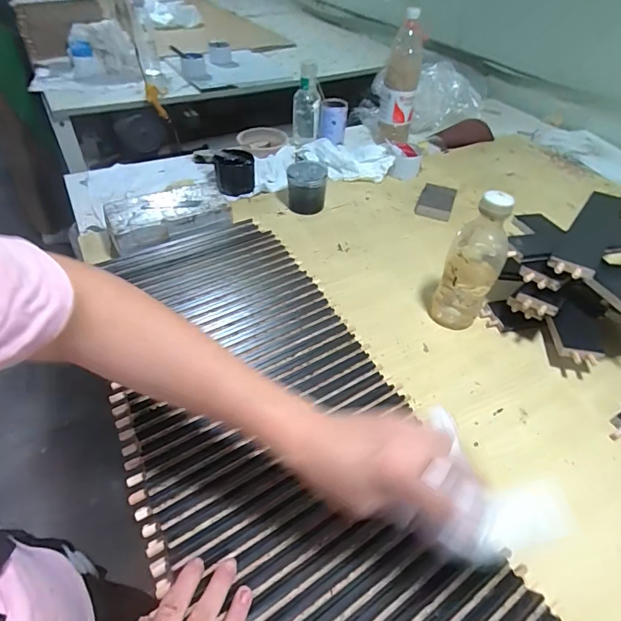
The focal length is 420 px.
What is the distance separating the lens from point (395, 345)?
0.617 metres

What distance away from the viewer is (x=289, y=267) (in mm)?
651

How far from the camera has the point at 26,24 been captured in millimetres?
1311

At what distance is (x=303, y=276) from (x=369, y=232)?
9.30 inches

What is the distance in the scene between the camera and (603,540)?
439 millimetres

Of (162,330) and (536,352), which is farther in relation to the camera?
(536,352)

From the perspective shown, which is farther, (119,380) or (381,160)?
(381,160)

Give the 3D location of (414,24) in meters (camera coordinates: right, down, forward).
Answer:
(0.246, -0.674, 0.976)

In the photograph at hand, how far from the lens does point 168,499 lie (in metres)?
0.401

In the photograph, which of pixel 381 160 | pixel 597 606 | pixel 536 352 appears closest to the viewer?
pixel 597 606

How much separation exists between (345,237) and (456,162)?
487 millimetres

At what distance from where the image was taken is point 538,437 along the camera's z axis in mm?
521

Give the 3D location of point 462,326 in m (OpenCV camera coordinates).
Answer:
(0.237, 0.024, 0.646)

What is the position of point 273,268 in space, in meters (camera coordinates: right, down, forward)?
(-0.058, -0.065, 0.649)

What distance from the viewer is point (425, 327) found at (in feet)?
2.131

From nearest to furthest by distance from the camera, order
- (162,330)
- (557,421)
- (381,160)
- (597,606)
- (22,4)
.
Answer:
(162,330)
(597,606)
(557,421)
(381,160)
(22,4)

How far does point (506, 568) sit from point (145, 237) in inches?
25.91

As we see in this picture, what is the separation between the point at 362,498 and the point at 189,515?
0.185 m

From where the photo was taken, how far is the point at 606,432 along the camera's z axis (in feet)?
1.748

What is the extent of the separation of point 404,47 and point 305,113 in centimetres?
30.6

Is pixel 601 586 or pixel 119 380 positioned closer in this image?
pixel 119 380

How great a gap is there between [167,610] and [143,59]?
1418 millimetres

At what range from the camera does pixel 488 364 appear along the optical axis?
1.971 feet
